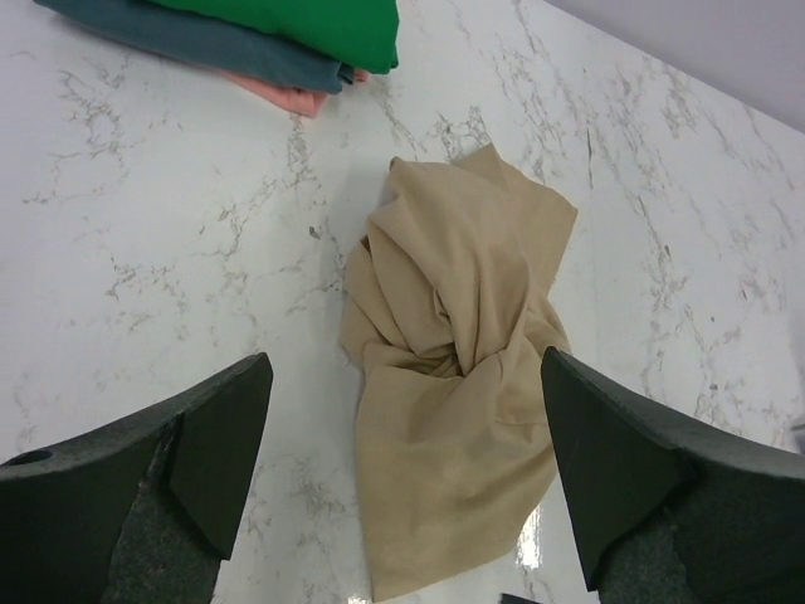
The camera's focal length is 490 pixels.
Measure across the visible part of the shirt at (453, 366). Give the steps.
True size: about 37.4 cm
Edges: (442, 579), (465, 155)
Apparent size = sqrt((465 - 442)^2 + (579 - 155)^2) = 425 px
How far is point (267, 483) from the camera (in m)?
0.340
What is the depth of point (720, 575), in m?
0.067
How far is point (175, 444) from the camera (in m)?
0.090
